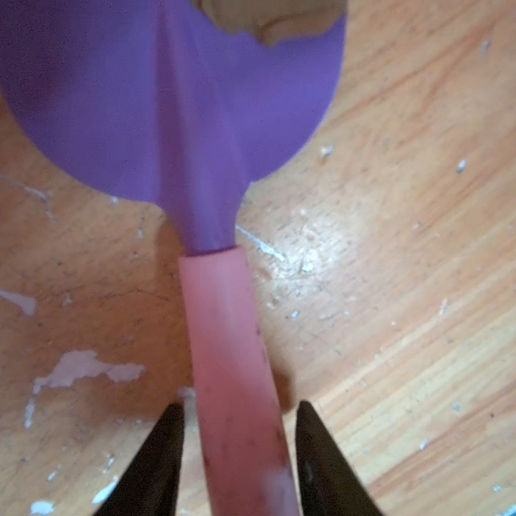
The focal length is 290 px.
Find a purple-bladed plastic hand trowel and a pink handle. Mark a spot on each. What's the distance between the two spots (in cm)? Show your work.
Purple-bladed plastic hand trowel: at (159, 105), depth ~ 6.5 cm
Pink handle: at (251, 491), depth ~ 6.9 cm
Gap across the image ~ 8.6 cm
Depth gap = 6.9 - 6.5 = 0.4 cm
Distance = sqrt(gap across the image**2 + depth gap**2) = sqrt(8.6**2 + 0.4**2) = 8.6 cm
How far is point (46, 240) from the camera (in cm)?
7.2
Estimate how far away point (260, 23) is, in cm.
6.3
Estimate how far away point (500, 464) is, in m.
0.128
